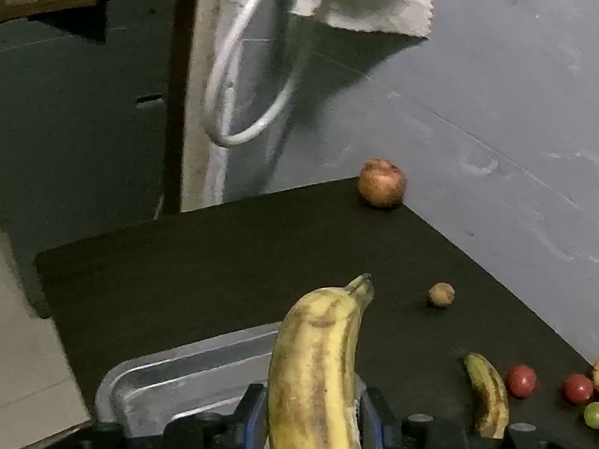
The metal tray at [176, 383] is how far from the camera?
Somewhere near 14.4 in.
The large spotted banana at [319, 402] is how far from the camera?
Somewhere near 5.8 in.
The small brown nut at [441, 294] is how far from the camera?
Somewhere near 19.1 in.
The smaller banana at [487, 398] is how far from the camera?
Somewhere near 15.2 in.
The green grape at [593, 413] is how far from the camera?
Somewhere near 15.9 in.
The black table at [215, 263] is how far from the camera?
Somewhere near 18.9 in.
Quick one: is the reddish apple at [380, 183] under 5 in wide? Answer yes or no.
Yes.
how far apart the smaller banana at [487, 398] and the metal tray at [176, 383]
It's about 10.5 in.
